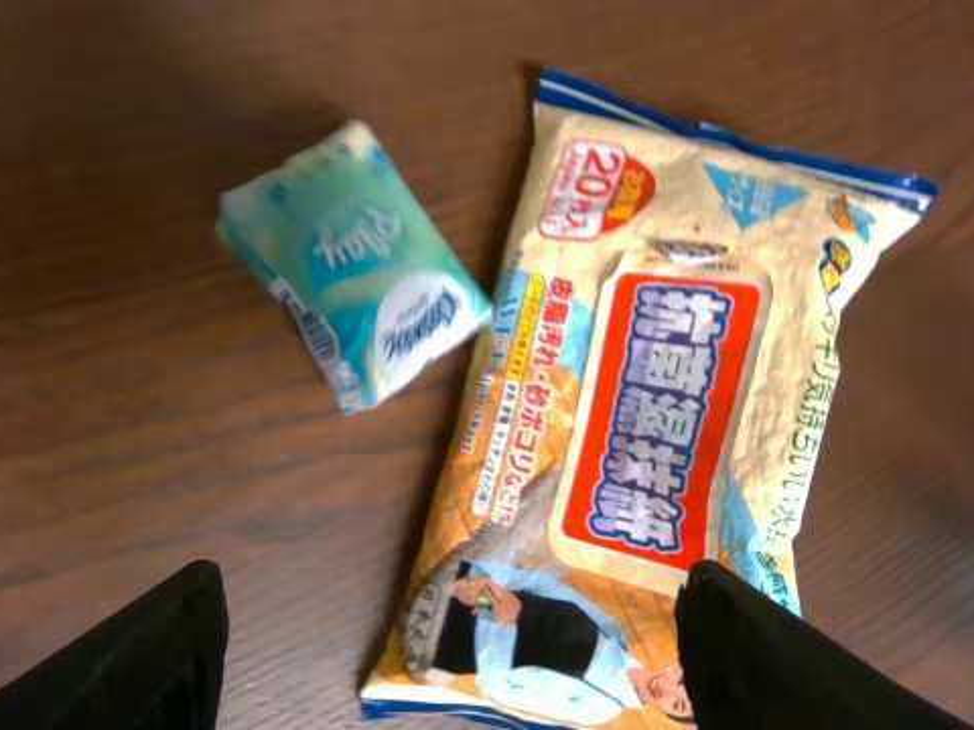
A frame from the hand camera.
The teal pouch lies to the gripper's left.
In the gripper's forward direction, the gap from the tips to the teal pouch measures 11.2 cm.
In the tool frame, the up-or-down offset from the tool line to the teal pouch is 2.6 cm up.
